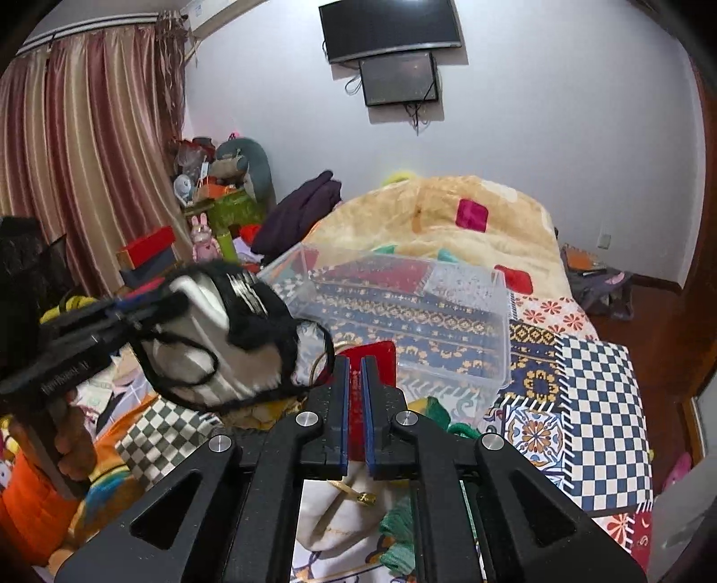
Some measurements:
What distance is point (476, 85) from the camera at? 0.997 m
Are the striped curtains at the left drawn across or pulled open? Drawn across
Where along the depth axis is the point seen at (332, 516), counting from the camera? 0.130 m
Does point (277, 79) appear closer to the camera than point (166, 247) in this picture? (yes/no) No
In this photo, does point (324, 393) lie less than 0.04 m from the point the shot was taken from? (yes/no) No
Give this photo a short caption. Gripper over a cluttered bed
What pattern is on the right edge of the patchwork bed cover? Blue and white checks
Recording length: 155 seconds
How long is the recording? The recording is 155 seconds long.
